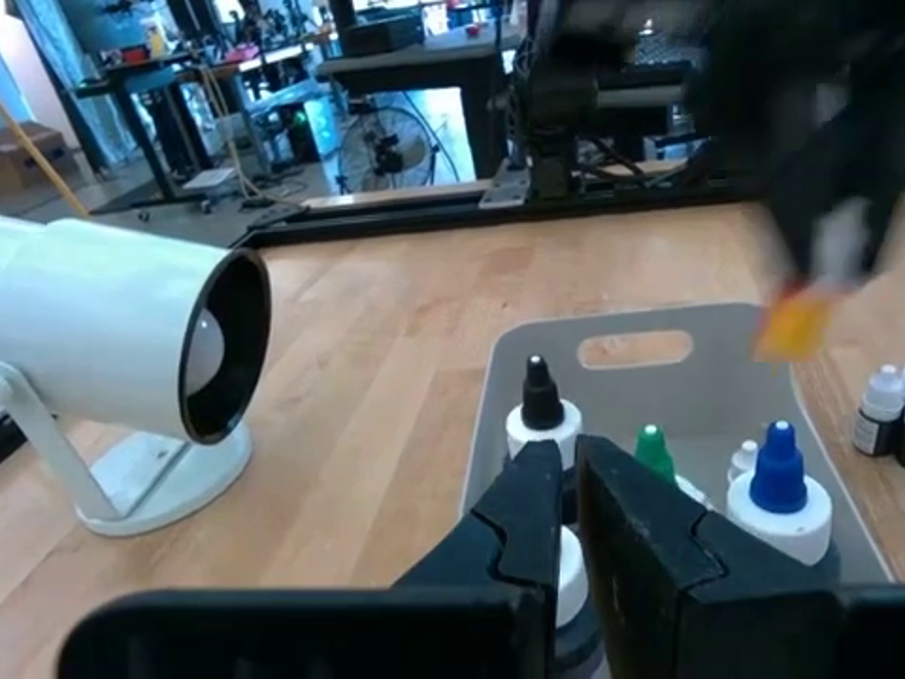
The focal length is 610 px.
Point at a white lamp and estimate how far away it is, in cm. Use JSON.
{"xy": [98, 321], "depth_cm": 28.1}
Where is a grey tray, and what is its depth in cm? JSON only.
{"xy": [711, 395], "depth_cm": 32.7}
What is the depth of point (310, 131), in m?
4.29
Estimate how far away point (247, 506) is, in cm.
35.1
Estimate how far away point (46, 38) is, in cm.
395.1
